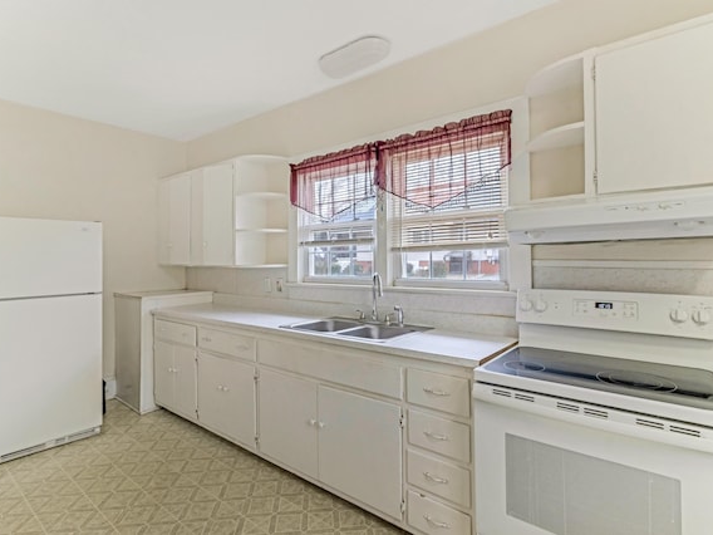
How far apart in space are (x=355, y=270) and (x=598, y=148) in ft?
5.69

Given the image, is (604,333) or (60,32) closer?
(604,333)

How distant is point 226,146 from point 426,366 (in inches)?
120

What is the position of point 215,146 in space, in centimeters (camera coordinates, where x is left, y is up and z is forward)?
(141, 121, 396)

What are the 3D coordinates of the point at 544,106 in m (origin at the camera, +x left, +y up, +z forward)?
(-0.96, 0.83, 2.00)

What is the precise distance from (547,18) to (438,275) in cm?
148

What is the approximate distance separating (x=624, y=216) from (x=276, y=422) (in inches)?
82.9

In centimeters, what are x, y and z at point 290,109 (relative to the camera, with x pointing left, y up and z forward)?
(54, 129, 324)

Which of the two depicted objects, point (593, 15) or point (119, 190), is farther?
point (119, 190)

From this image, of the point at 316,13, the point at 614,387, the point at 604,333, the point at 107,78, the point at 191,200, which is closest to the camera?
the point at 614,387

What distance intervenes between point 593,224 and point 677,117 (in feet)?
1.64

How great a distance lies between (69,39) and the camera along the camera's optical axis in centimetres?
229

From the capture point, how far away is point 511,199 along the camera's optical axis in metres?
2.11

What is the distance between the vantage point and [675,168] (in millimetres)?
1421

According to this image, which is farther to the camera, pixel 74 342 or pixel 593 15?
pixel 74 342

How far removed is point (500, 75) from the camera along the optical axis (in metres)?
2.15

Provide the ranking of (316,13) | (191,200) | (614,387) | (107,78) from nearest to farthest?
(614,387), (316,13), (107,78), (191,200)

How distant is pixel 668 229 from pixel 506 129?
0.92 m

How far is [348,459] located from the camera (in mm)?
2057

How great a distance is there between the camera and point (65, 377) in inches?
114

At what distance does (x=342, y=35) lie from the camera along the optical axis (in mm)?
2262

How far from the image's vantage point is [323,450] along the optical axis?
2167mm

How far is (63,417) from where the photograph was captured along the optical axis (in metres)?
2.89
